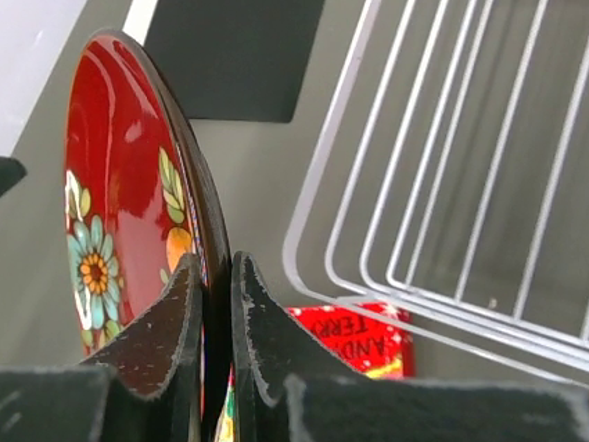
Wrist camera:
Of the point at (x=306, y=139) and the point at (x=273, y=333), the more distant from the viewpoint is the point at (x=306, y=139).
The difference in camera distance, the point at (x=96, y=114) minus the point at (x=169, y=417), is 15cm.
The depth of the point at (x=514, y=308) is 32cm.
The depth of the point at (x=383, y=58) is 40cm.
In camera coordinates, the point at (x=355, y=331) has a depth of 34cm.
